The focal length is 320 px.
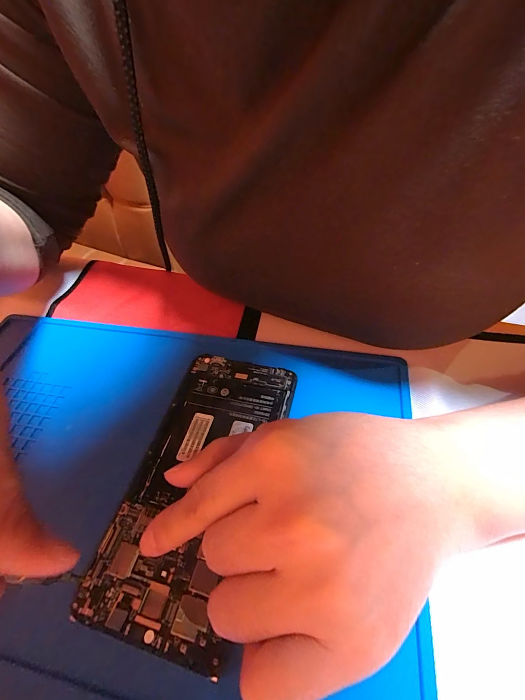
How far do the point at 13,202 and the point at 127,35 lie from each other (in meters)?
0.156

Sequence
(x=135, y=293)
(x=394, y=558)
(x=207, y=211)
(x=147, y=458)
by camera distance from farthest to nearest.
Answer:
1. (x=135, y=293)
2. (x=207, y=211)
3. (x=147, y=458)
4. (x=394, y=558)

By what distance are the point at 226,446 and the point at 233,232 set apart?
143 millimetres

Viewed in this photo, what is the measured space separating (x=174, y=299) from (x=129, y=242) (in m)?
0.547

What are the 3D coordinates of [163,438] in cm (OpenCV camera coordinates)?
(-5.9, 5.3, 19.0)

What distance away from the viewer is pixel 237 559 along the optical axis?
114 millimetres

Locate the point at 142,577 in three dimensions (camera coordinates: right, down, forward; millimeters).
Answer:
(-54, 102, 144)

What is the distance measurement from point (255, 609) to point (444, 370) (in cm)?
18.1

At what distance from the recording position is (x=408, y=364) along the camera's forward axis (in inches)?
8.46

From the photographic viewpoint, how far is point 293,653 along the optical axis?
0.323ft

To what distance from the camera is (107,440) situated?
19.0 cm

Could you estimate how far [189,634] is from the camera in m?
0.129

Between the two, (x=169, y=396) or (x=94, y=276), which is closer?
(x=169, y=396)

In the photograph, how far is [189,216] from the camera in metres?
0.208

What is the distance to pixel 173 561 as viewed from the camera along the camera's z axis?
14.7 cm

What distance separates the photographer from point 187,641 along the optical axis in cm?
12.8

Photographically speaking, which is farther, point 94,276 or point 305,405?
point 94,276

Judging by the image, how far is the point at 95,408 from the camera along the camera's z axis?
7.86 inches

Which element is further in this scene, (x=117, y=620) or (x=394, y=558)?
(x=117, y=620)

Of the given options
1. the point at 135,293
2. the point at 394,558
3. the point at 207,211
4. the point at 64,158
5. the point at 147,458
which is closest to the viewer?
the point at 394,558

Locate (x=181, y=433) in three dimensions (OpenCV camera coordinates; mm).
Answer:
(-49, 50, 192)

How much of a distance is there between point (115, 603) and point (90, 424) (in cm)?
9.4

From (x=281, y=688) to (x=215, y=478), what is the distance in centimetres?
6.4
